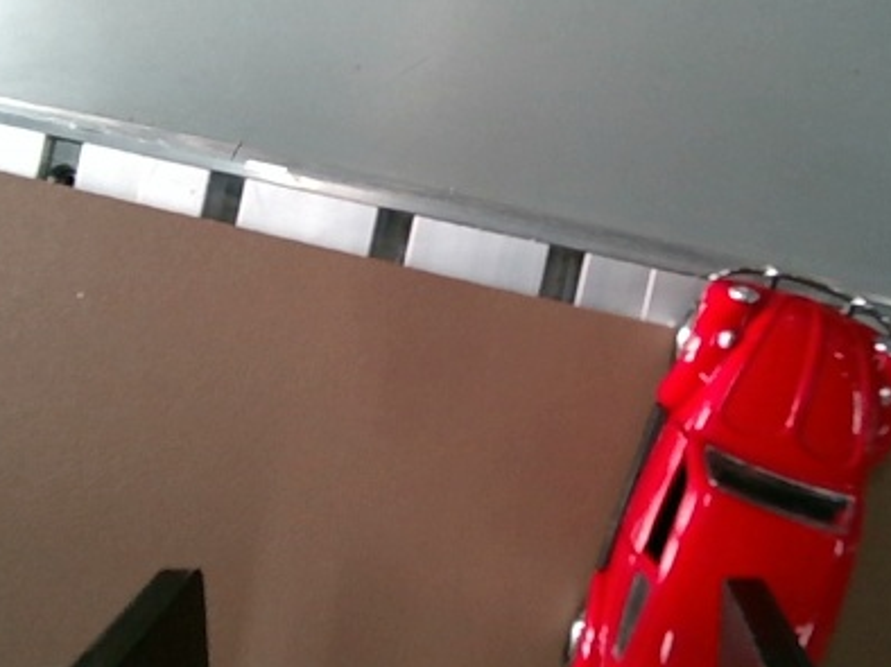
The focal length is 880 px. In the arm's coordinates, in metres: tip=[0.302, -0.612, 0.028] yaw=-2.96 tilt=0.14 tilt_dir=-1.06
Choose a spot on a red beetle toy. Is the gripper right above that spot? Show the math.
Red beetle toy: pixel (785, 385)
Where the gripper would land: (486, 542)
Offset right in the image ≈ 0.062 m
Offset up in the image ≈ 0.037 m
Image right, in the arm's axes = (cos(yaw), sin(yaw)) = (cos(-2.96), sin(-2.96)) = (-0.984, -0.181)
Image up, in the arm's axes = (-sin(yaw), cos(yaw)) = (0.181, -0.984)
Move = offset right × image right + offset up × image up = 0.062 × (-0.984, -0.181) + 0.037 × (0.181, -0.984) = (-0.054, -0.048) m
New position = tip + move = (0.302, -0.612) + (-0.054, -0.048) = (0.248, -0.660) m
Distance to move = √((-0.054)² + (-0.048)²) = 0.072 m
Lined up (within 0.02 m)? 0.072 ≥ 0.02, so no
